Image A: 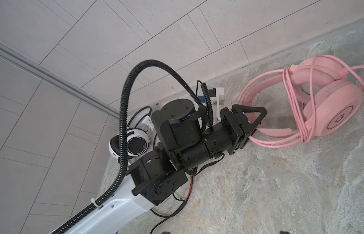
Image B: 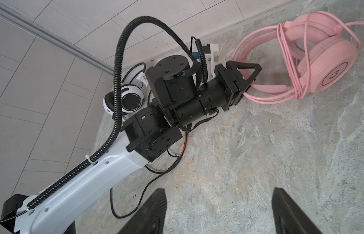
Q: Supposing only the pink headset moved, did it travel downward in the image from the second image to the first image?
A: yes
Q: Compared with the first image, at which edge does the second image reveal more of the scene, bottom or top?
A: bottom
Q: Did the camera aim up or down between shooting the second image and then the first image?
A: up
